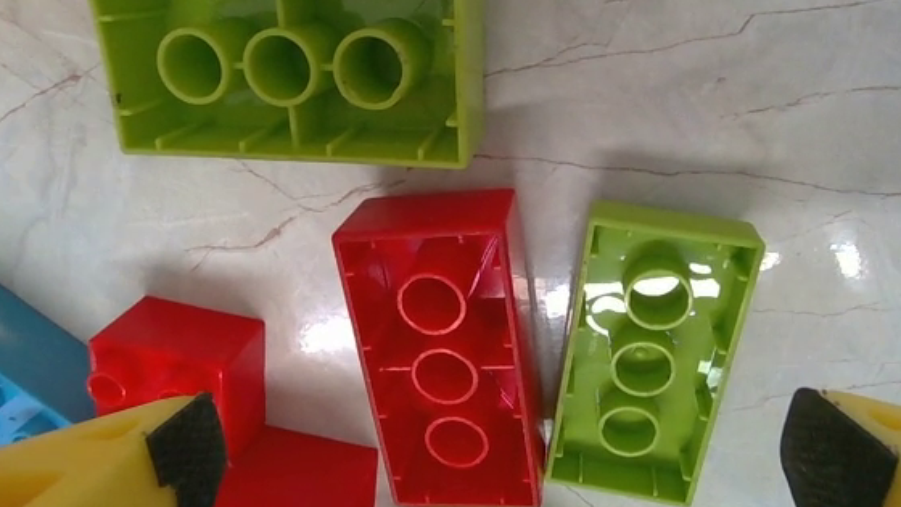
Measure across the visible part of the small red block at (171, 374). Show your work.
Physical span ~ 3.9 cm
Edge pixels: (89, 357), (264, 394)
Span in pixels = sqrt((264 - 89)**2 + (394 - 357)**2) = 179 px
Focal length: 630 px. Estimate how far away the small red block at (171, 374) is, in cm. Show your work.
Distance from the camera = focal length * physical span / span in pixels = 630 * 3.9 / 179 = 13.7 cm
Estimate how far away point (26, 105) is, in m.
0.140
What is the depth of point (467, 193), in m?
0.127
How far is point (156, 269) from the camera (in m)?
0.151
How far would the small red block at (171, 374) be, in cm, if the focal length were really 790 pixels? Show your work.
Distance from the camera = focal length * physical span / span in pixels = 790 * 3.9 / 179 = 17.2 cm
